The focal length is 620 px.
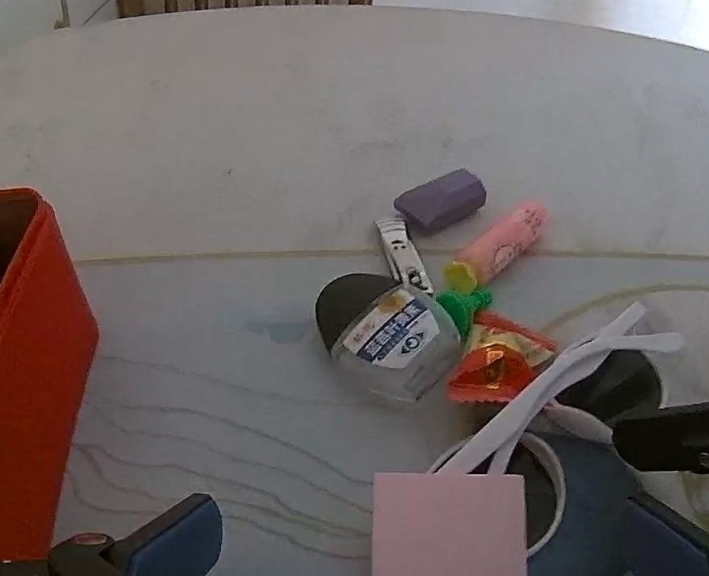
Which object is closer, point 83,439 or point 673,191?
point 83,439

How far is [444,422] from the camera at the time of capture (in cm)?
19.9

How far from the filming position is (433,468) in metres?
0.185

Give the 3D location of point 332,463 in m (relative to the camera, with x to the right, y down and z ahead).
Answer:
(-0.008, 0.055, 0.188)

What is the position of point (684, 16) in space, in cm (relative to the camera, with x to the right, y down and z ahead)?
(65.3, -57.9, 105.4)

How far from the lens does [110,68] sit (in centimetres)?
40.1

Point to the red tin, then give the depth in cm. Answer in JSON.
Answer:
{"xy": [13, 379], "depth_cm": 15.7}

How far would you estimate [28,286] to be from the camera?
170mm

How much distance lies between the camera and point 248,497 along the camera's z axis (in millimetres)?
180

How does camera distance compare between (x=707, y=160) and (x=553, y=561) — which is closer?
(x=553, y=561)

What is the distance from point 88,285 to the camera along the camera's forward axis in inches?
9.69

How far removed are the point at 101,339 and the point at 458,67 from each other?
0.288 meters

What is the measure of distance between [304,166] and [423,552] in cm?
20.6

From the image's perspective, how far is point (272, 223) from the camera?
0.273 meters

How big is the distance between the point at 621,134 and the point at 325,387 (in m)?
0.249

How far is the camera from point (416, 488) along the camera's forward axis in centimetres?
15.9

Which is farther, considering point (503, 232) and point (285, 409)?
point (503, 232)

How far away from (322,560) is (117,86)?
1.107 ft
